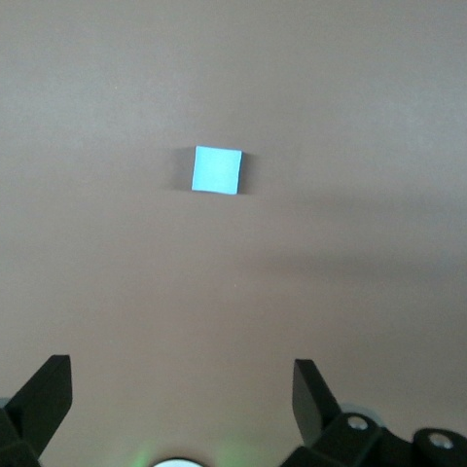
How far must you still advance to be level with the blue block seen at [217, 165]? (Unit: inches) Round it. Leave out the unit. 14
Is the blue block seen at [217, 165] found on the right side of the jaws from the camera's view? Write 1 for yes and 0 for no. 1
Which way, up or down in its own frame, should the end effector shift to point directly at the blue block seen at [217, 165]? up
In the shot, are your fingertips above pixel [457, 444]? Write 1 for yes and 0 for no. 1
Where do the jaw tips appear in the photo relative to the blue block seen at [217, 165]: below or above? below
